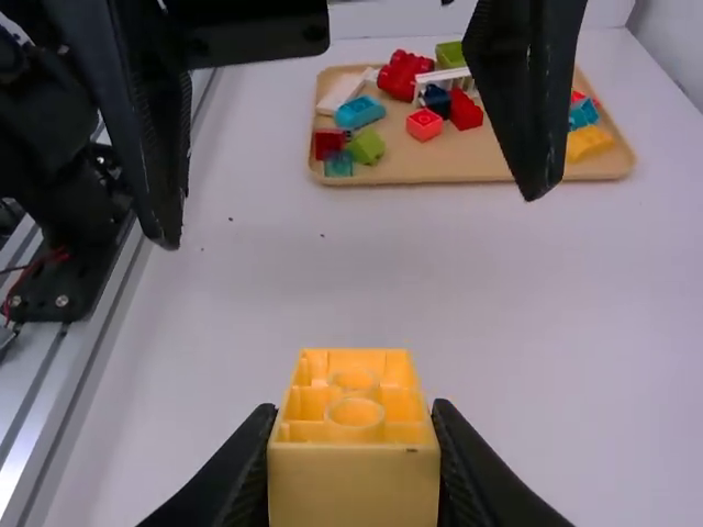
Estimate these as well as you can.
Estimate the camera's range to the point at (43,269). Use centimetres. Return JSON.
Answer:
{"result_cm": 36.4}
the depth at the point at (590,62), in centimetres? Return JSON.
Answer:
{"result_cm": 64.4}
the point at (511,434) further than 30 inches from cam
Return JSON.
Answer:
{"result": false}
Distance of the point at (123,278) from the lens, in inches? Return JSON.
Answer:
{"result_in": 15.5}
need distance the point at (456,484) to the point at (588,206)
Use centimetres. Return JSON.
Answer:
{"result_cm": 46.0}
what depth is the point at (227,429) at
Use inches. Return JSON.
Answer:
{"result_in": 12.8}
